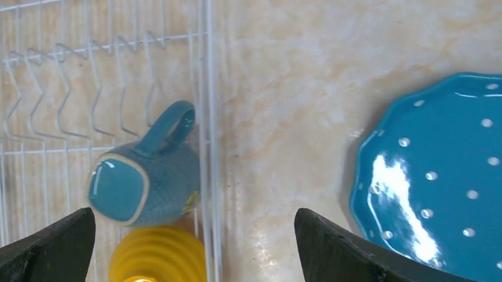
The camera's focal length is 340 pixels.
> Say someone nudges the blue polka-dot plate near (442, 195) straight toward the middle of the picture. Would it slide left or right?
Left
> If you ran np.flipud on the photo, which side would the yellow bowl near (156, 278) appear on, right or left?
Left
